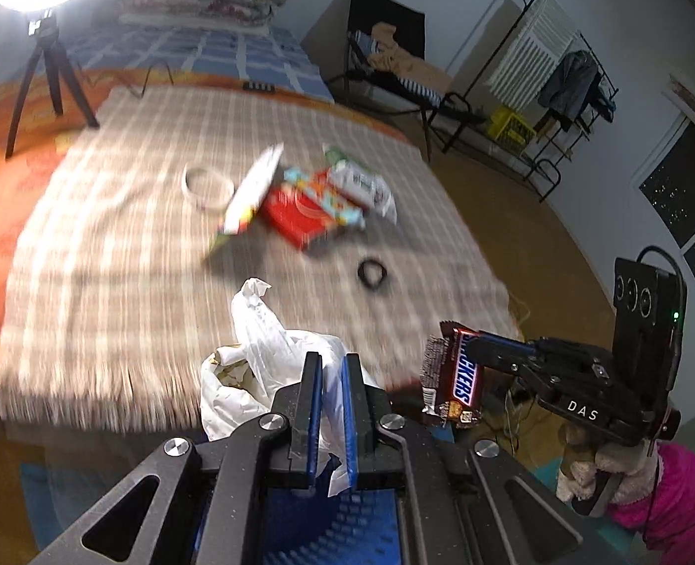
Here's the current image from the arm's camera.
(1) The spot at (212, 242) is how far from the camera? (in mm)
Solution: Roughly 267 mm from the viewpoint.
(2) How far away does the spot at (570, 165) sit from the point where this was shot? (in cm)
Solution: Roughly 225.0 cm from the viewpoint.
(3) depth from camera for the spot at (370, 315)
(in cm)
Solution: It's roughly 31.7 cm from the lens.
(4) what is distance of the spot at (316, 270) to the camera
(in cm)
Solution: The camera is 31.3 cm from the spot at (316, 270).
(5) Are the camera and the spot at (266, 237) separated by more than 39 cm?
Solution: no
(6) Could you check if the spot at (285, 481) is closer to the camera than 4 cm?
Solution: no
